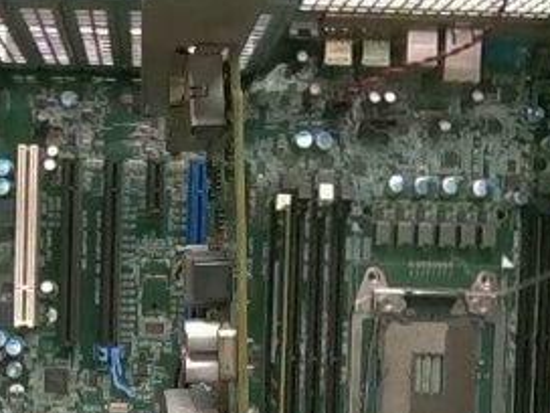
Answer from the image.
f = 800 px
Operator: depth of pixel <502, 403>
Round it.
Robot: 41 centimetres, roughly.
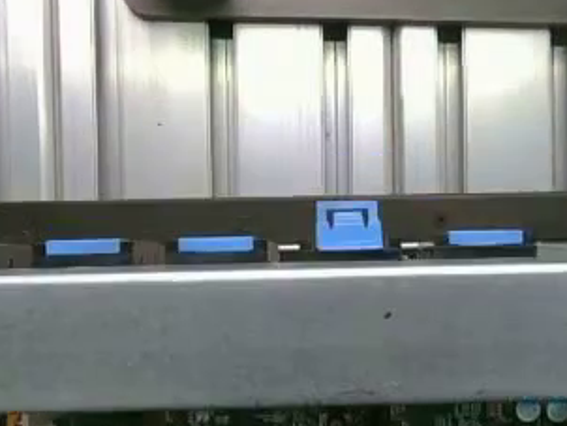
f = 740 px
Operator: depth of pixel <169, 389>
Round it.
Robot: 9 centimetres, roughly.
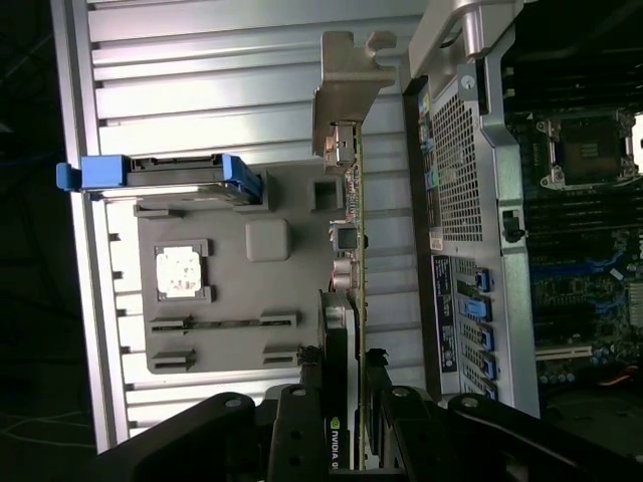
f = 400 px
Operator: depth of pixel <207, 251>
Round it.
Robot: 40 centimetres, roughly.
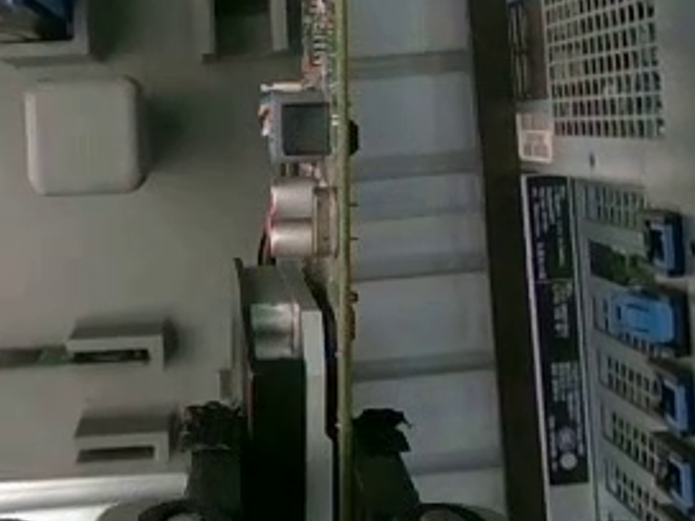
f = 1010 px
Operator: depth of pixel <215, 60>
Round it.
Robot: 38 centimetres, roughly.
